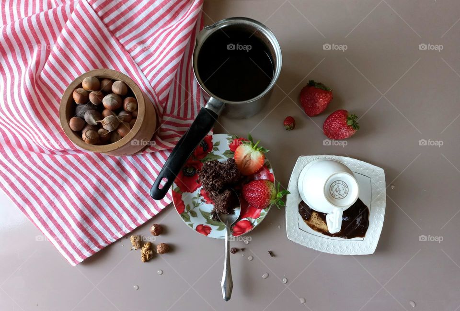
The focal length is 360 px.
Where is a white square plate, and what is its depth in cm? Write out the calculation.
Location: (367, 197)
Edge pixels: (288, 232), (385, 190)
Size in the image = √((385 − 288)² + (232 − 190)²) = 106 px
Real size ≈ 13.5 cm
Depth = focal length × real size / size in the image = 360 × 13.5 / 106 = 45.8 cm
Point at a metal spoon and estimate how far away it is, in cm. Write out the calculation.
Location: (226, 261)
Edge pixels: (225, 300), (233, 190)
Size in the image = √((233 − 225)² + (300 − 190)²) = 110 px
Real size ≈ 13.8 cm
Depth = focal length × real size / size in the image = 360 × 13.8 / 110 = 45.2 cm
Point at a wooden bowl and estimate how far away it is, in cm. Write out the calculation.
Location: (135, 132)
Edge pixels: (62, 97), (154, 133)
Size in the image = √((154 − 62)² + (133 − 97)²) = 99 px
Real size ≈ 11.1 cm
Depth = focal length × real size / size in the image = 360 × 11.1 / 99 = 40.4 cm
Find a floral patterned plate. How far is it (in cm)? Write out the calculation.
Location: (199, 198)
Edge pixels: (209, 135), (216, 238)
Size in the image = √((216 − 209)² + (238 − 135)²) = 103 px
Real size ≈ 13.4 cm
Depth = focal length × real size / size in the image = 360 × 13.4 / 103 = 46.8 cm
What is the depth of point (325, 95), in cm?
46.5
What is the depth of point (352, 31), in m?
0.506
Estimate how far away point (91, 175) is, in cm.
47.0
